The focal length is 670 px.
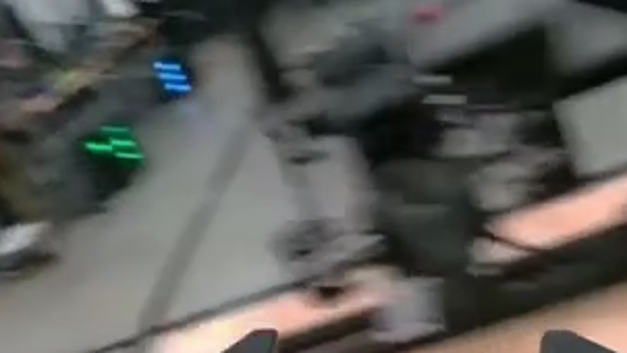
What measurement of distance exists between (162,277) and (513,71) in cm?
259.2

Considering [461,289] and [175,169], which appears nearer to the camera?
[461,289]

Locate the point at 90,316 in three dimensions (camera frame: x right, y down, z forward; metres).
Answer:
(-1.049, 0.667, 3.183)

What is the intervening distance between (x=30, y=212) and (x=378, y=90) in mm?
4452

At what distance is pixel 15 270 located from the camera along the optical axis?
4.22 meters

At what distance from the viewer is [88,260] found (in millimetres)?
3864

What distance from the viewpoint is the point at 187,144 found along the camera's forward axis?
5162 mm

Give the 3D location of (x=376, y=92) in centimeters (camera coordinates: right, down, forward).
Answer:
(3.9, -5.0, 40.8)

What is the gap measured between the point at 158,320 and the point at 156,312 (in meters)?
0.09

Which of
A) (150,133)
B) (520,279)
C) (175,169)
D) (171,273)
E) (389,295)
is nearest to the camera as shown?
(520,279)

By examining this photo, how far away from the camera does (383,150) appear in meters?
0.42

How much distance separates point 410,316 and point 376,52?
0.911 feet

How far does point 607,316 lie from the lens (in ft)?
1.79

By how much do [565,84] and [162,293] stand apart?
247.5 cm

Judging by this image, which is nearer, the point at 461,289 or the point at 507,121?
the point at 507,121

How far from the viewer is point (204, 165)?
14.944 feet

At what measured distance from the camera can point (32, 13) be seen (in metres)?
5.13

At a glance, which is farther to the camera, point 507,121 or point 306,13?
point 306,13

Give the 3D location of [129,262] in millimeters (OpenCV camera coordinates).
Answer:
(-962, 460, 3568)

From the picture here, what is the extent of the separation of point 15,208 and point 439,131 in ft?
14.58

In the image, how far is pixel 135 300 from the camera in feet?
10.29

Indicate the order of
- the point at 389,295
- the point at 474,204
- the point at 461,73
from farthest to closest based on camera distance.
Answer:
1. the point at 461,73
2. the point at 389,295
3. the point at 474,204

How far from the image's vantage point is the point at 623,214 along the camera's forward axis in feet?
2.00
